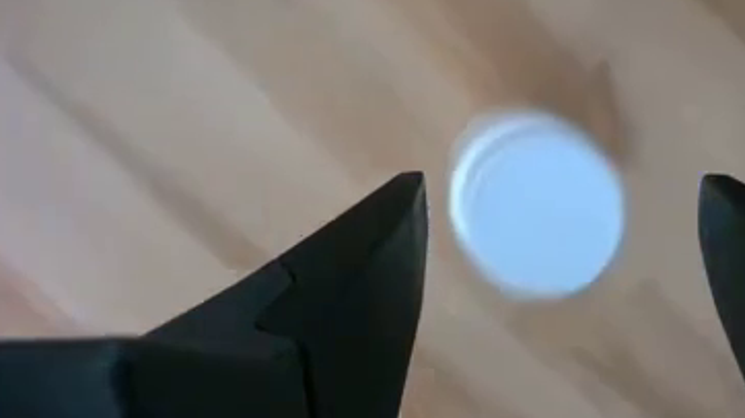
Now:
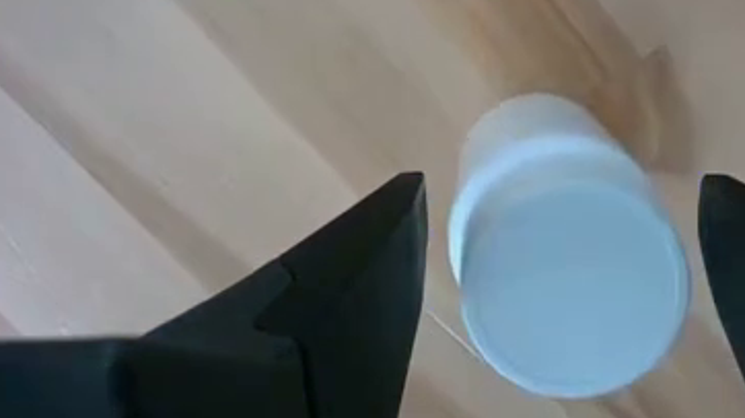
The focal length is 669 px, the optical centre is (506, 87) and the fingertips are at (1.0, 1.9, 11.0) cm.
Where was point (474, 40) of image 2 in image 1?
[453, 62]
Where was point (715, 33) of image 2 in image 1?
[643, 47]
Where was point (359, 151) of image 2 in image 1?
[368, 159]
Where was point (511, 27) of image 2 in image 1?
[482, 51]
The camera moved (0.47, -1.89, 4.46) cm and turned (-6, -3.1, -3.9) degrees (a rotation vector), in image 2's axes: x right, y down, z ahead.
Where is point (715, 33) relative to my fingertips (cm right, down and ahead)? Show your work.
Match in image 1: (643, 47)
Lens distortion: small
Without the rotation = (643, 47) rotated by (6, 3.1, 3.9) degrees = (688, -14)
Shift in y = -14 − 33 = -47 px
Pixels from centre = -14 − 87 = -101 px
Depth = (focal length × move down − pixels from centre × move ahead) ÷ shift = (669 × (-1.89) − (-101) × 4.46) ÷ (-47) = (-1264.41 − (-450.46)) ÷ (-47) = -813.95 ÷ (-47) = 17.3 cm
Right of the camera = (x − centre x) × depth ÷ focal length = (715 − 506) × 17.3 ÷ 669 = 5.4 cm
Down from the camera = (y − centre y) × depth ÷ focal length = (33 − 87) × 17.3 ÷ 669 = -1.4 cm
From the fingertips = (right, down, depth) − fingertips = (5.4, -1.4, 17.3) − (1.0, 1.9, 11.0) = (4.4, -3.3, 6.3) cm
Between the fingers? no
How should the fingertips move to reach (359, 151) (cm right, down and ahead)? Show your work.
Match in image 1: (368, 159)
Lens distortion: small
Without the rotation = (368, 159) rotated by (6, 3.1, 3.9) degrees = (404, 80)
Shift in y = 80 − 151 = -71 px
Pixels from centre = 80 − 87 = -7 px
Depth = (focal length × move down − pixels from centre × move ahead) ÷ shift = (669 × (-1.89) − (-7) × 4.46) ÷ (-71) = (-1264.41 − (-31.22)) ÷ (-71) = -1233.19 ÷ (-71) = 17.4 cm
Right of the camera = (x − centre x) × depth ÷ focal length = (359 − 506) × 17.4 ÷ 669 = -3.8 cm
Down from the camera = (y − centre y) × depth ÷ focal length = (151 − 87) × 17.4 ÷ 669 = 1.7 cm
From the fingertips = (right, down, depth) − fingertips = (-3.8, 1.7, 17.4) − (1.0, 1.9, 11.0) = (-4.8, -0.2, 6.4) cm
Between the fingers? no
